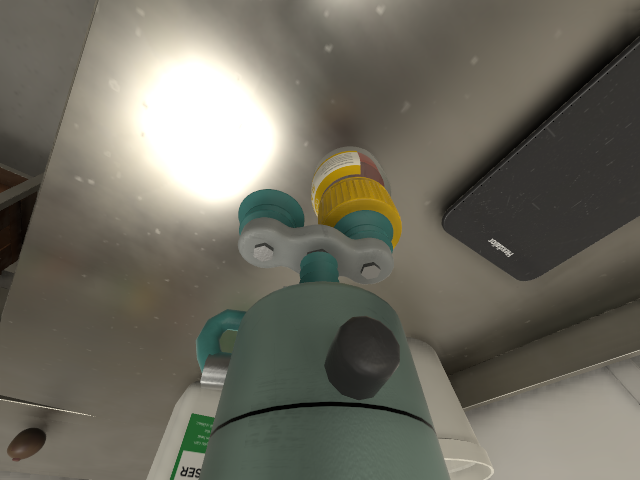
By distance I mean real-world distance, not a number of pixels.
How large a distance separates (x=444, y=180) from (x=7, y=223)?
1.504 meters

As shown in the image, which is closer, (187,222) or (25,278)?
(187,222)

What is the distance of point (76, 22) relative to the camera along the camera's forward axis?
2.793 ft

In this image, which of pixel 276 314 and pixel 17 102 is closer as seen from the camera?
pixel 276 314

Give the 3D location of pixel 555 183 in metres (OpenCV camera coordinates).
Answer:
(0.221, -0.053, 0.243)

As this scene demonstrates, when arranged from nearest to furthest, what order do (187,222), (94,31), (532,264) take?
(94,31) → (187,222) → (532,264)

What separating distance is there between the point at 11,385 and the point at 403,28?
2.828 feet

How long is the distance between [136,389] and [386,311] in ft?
2.188

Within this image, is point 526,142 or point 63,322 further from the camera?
point 63,322

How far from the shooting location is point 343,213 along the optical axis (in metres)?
0.129

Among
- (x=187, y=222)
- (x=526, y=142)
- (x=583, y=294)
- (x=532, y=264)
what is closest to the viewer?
(x=526, y=142)

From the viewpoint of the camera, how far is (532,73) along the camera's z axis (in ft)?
0.672

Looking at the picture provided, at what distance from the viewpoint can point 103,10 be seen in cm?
17.9

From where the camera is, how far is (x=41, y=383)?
50.7 centimetres

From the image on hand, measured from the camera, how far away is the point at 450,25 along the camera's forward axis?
18.6cm

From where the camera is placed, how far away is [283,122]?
224mm

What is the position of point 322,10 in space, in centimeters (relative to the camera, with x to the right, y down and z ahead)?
(0.2, -16.0, 18.1)

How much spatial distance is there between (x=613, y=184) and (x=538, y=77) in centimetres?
13.4

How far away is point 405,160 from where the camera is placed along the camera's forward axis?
246 mm

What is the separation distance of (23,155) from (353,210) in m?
1.658

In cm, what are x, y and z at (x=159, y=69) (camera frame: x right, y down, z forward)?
(-12.4, -13.2, 20.0)

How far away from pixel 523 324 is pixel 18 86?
168.9cm

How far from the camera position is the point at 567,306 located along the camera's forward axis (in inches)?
15.08
